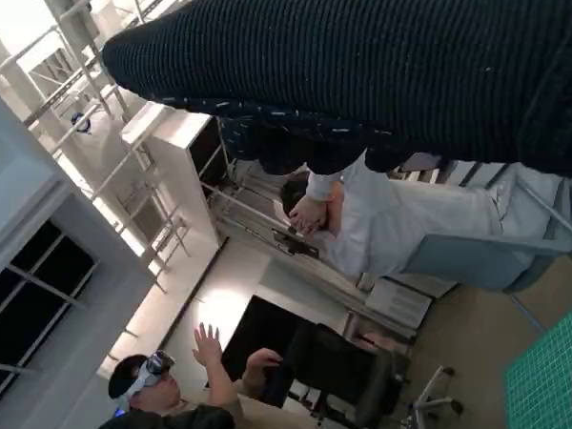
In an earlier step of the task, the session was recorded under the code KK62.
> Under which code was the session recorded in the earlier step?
The code KK62.
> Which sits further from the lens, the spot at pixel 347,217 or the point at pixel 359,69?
the spot at pixel 347,217
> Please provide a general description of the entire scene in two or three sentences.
The photograph shows an indoor workspace seen at a tilted angle, with white walls and metal framing. A person wearing a headset over the eyes and a dark cap is raising both hands at the lower left, while another person in white clothing is beside a grey chair at the right. A dark, ribbed fabric-like form extends across the top, and a green gridded surface is visible at the lower right.
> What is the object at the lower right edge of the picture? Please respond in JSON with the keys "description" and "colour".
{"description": "a surface with a fine grid pattern, of uncertain identity", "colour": "green"}
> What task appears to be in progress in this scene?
A person wearing a headset appears to be making hand gestures, possibly to operate equipment remotely.
